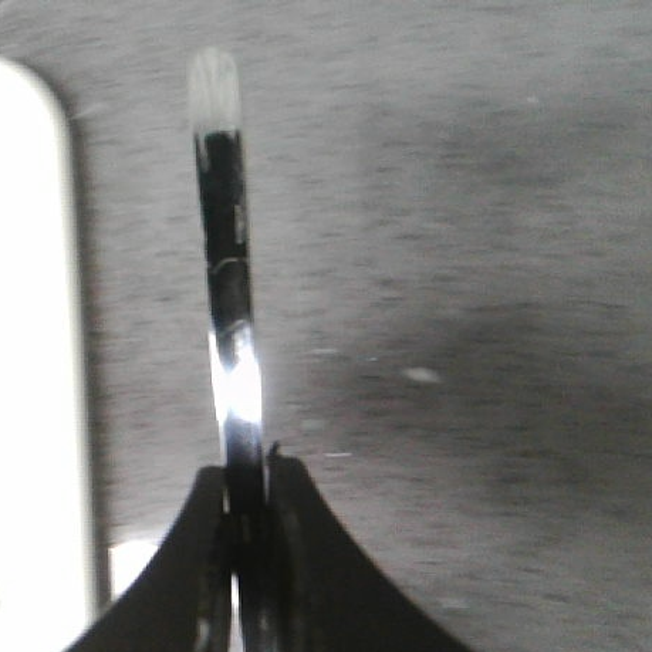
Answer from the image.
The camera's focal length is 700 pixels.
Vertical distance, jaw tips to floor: 4 inches
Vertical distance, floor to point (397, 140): 0 inches
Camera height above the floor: 9 inches
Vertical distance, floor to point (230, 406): 5 inches
